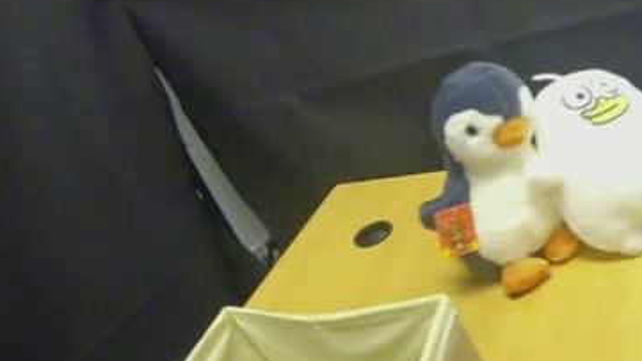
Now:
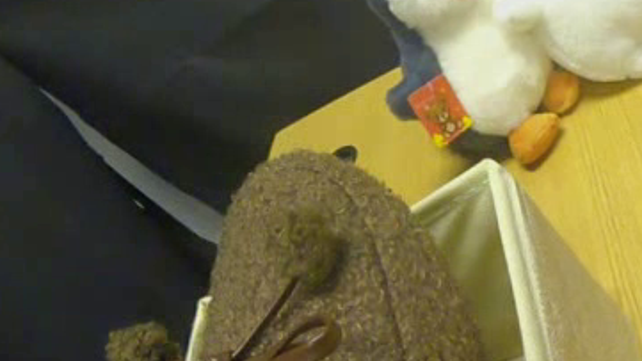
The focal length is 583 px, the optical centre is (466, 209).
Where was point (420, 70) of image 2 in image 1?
[453, 194]
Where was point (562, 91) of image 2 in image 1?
[561, 245]
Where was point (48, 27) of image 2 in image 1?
[181, 25]
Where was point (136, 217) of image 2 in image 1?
[189, 210]
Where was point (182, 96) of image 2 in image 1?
[271, 125]
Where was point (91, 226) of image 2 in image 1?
[149, 205]
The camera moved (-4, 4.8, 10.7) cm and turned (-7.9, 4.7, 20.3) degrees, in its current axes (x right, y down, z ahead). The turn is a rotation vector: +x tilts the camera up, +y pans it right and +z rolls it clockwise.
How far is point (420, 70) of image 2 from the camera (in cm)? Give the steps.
Same point in image 1: (453, 194)
Lens distortion: too large to triangulate
Estimated depth ≈ 44.3 cm
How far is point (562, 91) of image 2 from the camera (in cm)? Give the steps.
Same point in image 1: (561, 245)
Lens distortion: too large to triangulate
Estimated depth ≈ 47.9 cm
